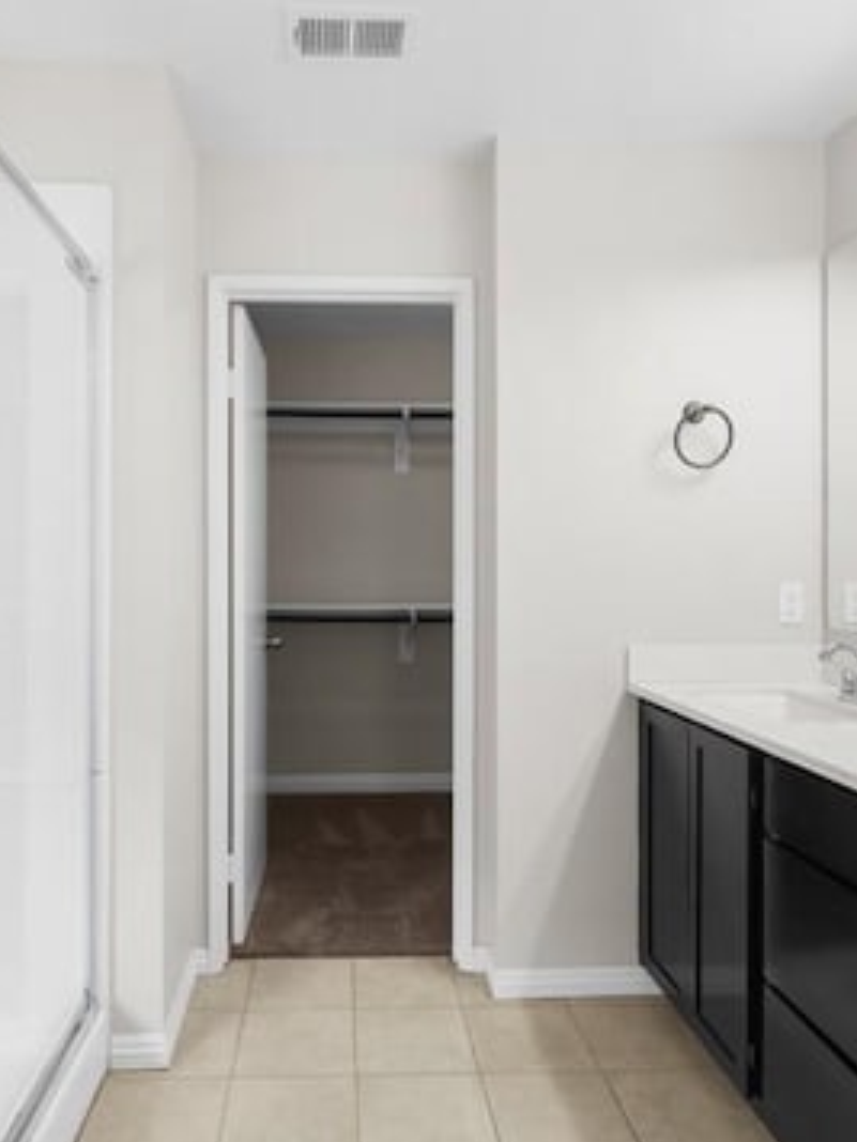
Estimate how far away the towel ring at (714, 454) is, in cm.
263.7
